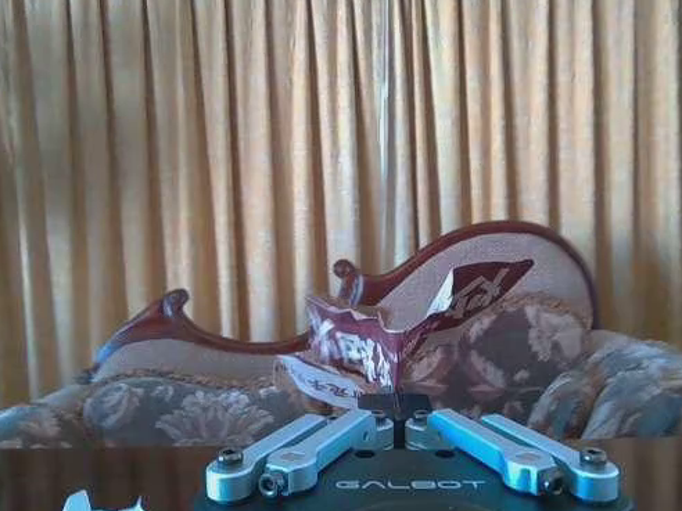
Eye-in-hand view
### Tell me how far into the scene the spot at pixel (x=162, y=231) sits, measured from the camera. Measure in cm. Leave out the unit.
238.1

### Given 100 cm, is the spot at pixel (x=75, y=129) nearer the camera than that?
No

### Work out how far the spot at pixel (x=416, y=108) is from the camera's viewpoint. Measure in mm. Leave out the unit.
2282

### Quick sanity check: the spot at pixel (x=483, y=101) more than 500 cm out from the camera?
No

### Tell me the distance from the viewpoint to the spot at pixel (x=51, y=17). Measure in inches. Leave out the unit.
93.7

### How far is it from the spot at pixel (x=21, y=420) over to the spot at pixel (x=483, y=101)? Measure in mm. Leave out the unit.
1987

